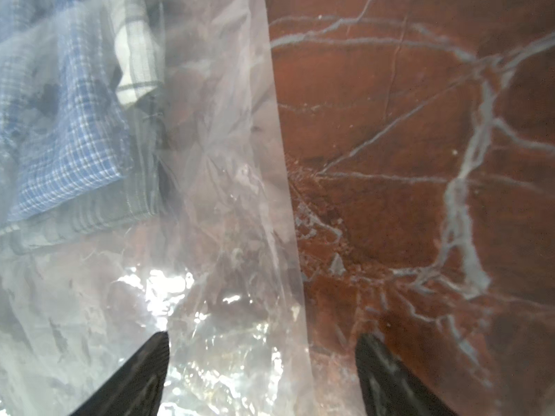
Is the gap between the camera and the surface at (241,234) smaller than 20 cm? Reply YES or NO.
YES
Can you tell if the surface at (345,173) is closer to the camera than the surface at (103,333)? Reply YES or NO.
YES
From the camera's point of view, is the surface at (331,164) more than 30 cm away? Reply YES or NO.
NO
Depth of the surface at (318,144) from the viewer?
11.4 cm
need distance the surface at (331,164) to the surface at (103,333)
18.1 cm
